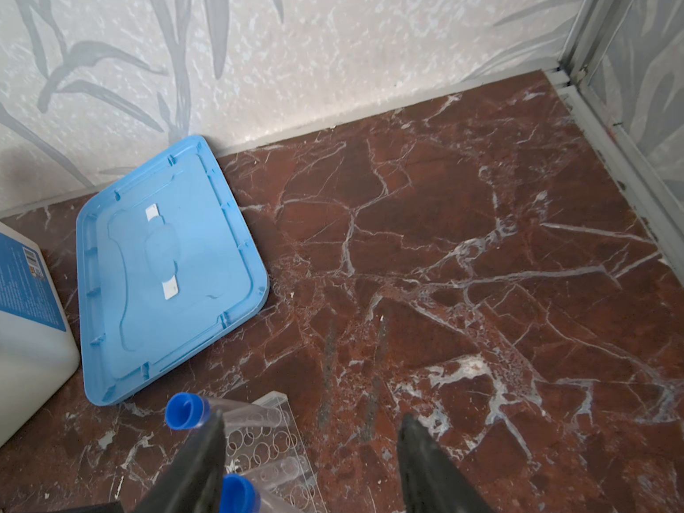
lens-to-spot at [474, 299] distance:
305 mm
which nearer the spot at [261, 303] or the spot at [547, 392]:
the spot at [547, 392]
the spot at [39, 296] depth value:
350 mm
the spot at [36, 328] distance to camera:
306 mm
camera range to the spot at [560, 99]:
390 mm
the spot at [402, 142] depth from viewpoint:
405 mm
